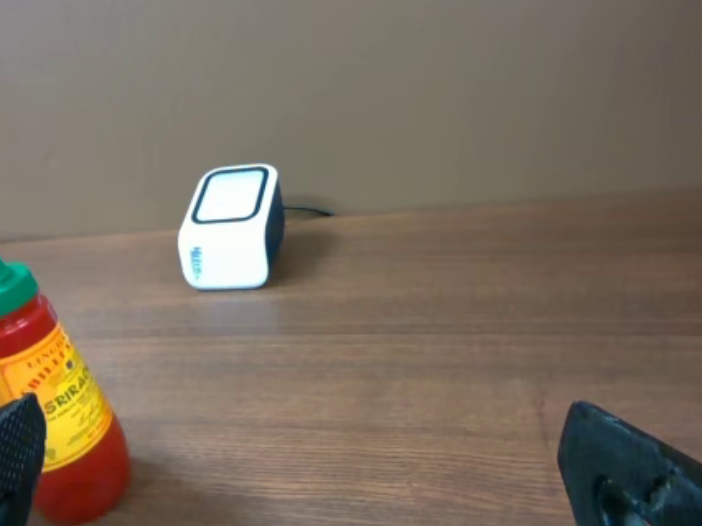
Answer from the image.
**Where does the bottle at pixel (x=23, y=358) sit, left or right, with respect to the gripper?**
Left

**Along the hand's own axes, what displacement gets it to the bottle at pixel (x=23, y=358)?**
13.9 cm to the left, then 9.6 cm down, then 14.1 cm forward

